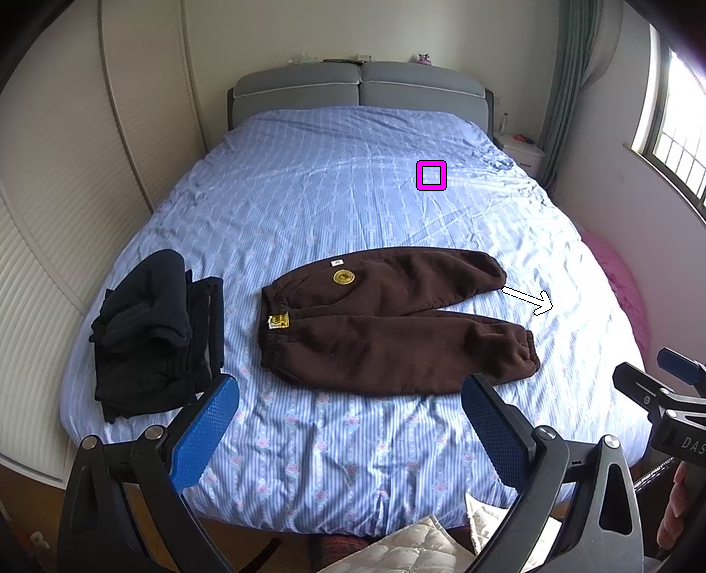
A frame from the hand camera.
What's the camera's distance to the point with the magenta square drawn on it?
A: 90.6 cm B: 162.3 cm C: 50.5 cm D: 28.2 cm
A
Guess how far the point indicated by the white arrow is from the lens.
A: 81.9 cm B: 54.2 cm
B
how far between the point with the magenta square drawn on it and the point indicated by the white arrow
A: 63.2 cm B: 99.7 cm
A
